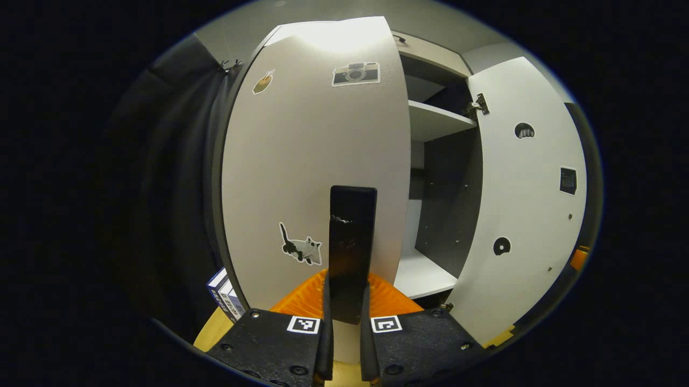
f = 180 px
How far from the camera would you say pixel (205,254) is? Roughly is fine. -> I'd estimate 0.50 metres.
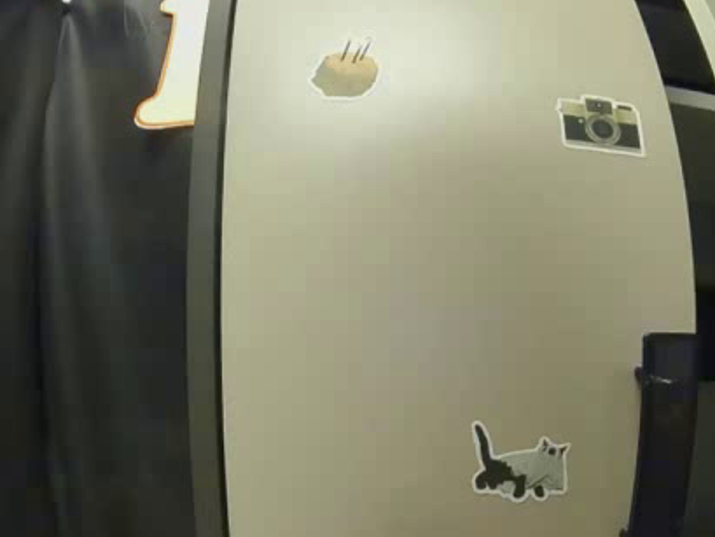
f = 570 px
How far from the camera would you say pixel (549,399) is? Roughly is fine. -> I'd estimate 0.25 metres.
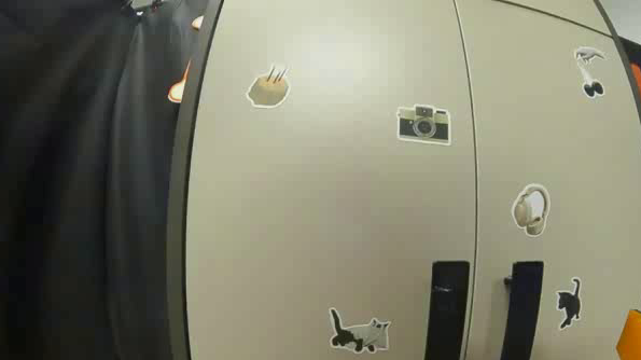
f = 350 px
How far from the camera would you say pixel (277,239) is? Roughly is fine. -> I'd estimate 0.26 metres.
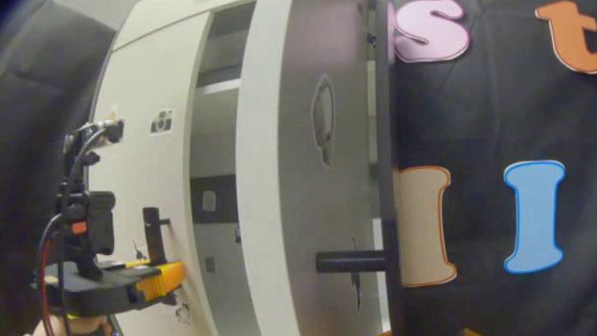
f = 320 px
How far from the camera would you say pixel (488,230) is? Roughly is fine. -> I'd estimate 0.57 metres.
